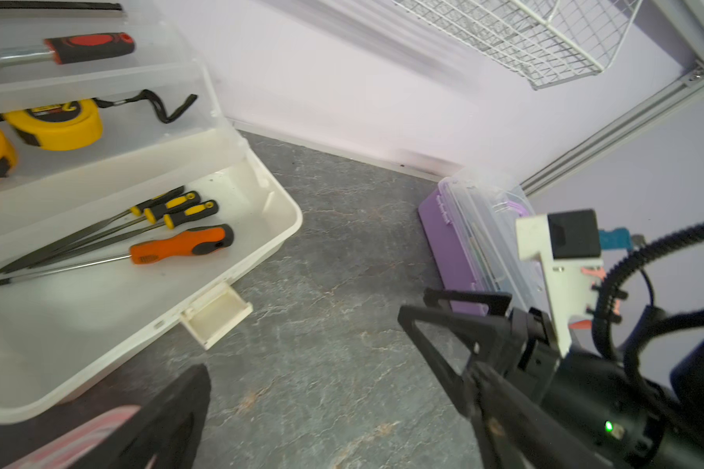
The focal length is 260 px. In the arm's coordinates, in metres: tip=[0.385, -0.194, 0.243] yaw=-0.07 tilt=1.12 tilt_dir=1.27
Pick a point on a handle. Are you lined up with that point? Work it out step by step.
Handle: at (87, 47)
Going straight down, the gripper lands at: (235, 407)
Gap right in the picture ≈ -0.196 m
Gap up in the picture ≈ 0.246 m
Picture right, in the arm's axes = (cos(yaw), sin(yaw)) = (cos(-0.07), sin(-0.07)) = (0.998, -0.070)
Picture up, in the arm's axes = (-sin(yaw), cos(yaw)) = (0.070, 0.998)
Move = gap right * picture right + gap up * picture up = -0.196 * (0.998, -0.070) + 0.246 * (0.070, 0.998) = (-0.178, 0.259) m
Target = tip + move = (0.385, -0.194) + (-0.178, 0.259) = (0.207, 0.065) m
Distance to move = sqrt((-0.178)^2 + 0.259^2) = 0.314 m
Lined up (within 0.02 m)? 0.314 >= 0.02, so no
